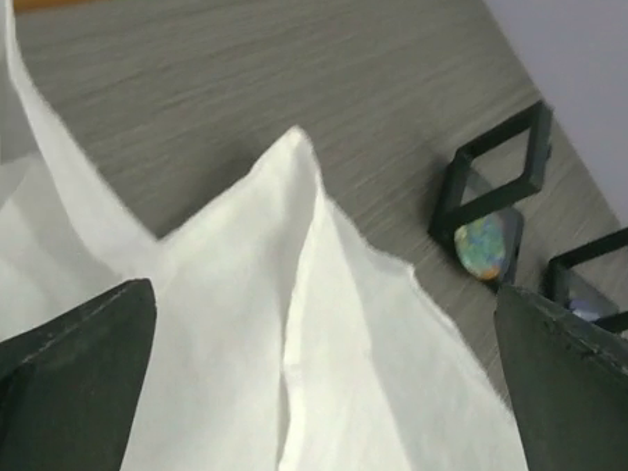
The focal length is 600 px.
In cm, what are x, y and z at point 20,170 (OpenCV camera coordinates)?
(-10.8, -2.4, 22.2)

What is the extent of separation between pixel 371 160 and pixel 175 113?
0.115 m

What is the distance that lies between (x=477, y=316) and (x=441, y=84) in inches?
6.29

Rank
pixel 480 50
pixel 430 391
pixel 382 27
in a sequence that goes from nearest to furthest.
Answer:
pixel 430 391 → pixel 382 27 → pixel 480 50

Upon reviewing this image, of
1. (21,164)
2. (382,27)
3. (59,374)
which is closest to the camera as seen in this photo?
(59,374)

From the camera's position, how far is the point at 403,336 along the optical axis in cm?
30.4

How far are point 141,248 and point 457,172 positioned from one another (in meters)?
0.204

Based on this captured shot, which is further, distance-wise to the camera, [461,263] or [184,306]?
[461,263]

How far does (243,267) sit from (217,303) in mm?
20

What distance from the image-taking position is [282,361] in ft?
0.845

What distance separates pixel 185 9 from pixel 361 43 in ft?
0.387

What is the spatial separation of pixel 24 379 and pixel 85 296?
0.451 ft

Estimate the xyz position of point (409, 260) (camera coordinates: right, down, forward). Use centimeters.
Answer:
(5.2, 1.3, 32.6)

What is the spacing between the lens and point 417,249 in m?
0.334

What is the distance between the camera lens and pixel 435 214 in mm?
349

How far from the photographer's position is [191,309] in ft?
0.793

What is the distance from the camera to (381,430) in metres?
0.277

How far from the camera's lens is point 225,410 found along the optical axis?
0.237 metres

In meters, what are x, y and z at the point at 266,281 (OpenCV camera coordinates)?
(-0.021, 0.020, 0.264)

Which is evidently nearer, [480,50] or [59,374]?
[59,374]

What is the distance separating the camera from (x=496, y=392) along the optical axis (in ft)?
1.089

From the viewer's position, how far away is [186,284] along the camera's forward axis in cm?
24.4

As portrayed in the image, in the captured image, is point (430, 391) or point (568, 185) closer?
point (430, 391)
